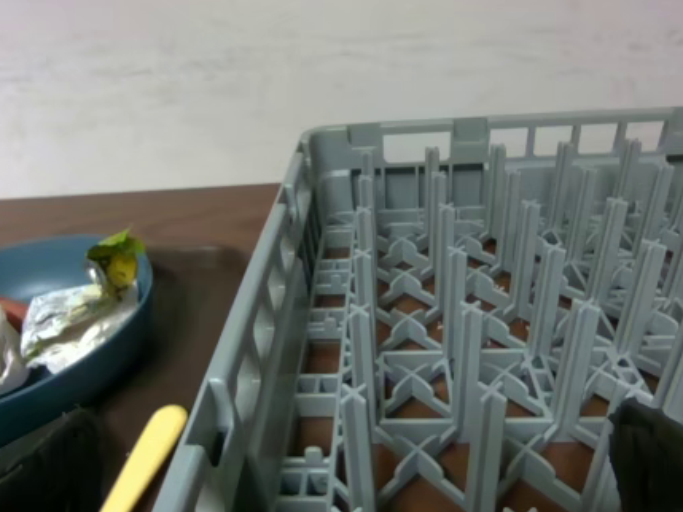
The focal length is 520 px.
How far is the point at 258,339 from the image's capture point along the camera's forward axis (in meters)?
0.257

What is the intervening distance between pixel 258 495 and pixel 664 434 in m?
0.196

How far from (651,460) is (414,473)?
19.9 centimetres

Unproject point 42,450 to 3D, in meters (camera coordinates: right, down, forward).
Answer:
(-0.046, 0.030, 0.079)

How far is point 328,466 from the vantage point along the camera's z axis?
0.858 ft

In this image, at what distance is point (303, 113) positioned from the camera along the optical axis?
58.4 cm

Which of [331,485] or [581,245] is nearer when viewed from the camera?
[331,485]

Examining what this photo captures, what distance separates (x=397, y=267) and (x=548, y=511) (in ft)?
0.750

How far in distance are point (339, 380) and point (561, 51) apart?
438 millimetres

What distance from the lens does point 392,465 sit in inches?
10.60

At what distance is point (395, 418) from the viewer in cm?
29.4

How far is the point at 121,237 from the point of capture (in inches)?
13.44

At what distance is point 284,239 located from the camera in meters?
0.328

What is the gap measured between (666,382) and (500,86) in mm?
393

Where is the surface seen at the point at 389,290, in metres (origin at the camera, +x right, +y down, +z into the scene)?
(0.037, 0.027, 0.402)

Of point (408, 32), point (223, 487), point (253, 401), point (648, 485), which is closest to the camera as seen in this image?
point (648, 485)

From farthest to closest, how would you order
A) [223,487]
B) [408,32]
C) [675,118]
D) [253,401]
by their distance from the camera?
[408,32] > [675,118] > [253,401] > [223,487]

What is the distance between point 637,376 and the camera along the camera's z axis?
11.61 inches

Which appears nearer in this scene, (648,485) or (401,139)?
(648,485)

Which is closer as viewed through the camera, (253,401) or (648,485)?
(648,485)

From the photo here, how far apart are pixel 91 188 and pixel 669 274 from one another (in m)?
0.616

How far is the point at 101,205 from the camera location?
1.991 feet

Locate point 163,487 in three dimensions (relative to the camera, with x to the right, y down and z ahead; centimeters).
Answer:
(-5.7, 7.4, 16.3)
